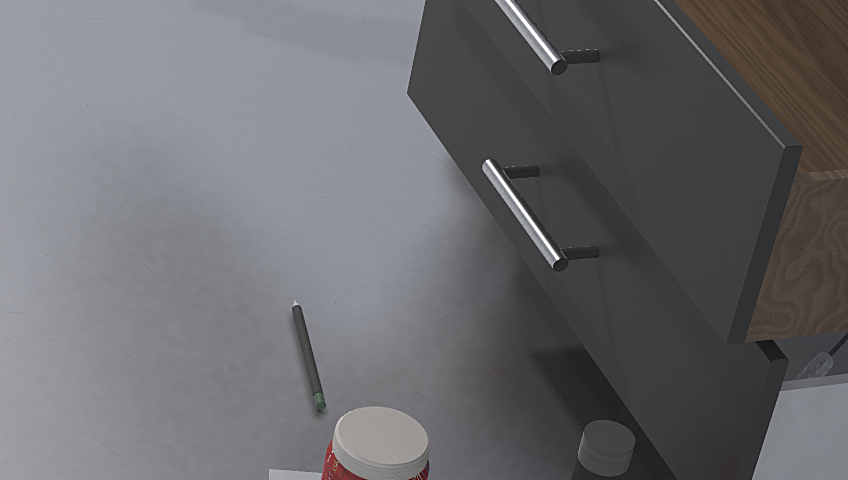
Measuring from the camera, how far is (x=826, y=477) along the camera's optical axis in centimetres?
155.6

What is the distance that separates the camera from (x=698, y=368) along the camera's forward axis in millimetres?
1549

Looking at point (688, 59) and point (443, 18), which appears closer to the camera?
point (688, 59)

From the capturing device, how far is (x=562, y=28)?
62.85 inches

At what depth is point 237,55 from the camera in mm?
2222

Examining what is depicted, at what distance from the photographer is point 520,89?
173.3 cm

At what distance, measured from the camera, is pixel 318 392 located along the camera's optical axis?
184.7 centimetres

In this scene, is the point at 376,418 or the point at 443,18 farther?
the point at 443,18

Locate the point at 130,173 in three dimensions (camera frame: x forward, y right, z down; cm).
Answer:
(204.5, -22.9, -5.2)

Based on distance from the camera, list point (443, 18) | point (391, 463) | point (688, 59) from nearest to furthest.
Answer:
1. point (688, 59)
2. point (391, 463)
3. point (443, 18)

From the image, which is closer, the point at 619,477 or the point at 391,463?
the point at 619,477

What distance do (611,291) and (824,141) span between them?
16.5cm

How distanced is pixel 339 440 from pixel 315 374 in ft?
0.837

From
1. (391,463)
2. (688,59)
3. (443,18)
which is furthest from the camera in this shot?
(443,18)

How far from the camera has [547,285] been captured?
1721 millimetres

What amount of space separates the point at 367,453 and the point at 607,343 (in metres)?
0.171

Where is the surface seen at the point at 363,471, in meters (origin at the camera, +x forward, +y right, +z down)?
(1.600, -0.037, 0.142)

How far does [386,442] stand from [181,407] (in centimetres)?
24.9

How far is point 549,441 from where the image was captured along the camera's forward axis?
1.858 m

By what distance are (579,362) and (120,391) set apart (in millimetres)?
349

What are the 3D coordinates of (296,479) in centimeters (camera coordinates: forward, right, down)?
(176.9, -8.6, 16.2)

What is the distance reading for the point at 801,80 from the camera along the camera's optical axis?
67.43 inches

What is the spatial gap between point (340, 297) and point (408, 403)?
129mm
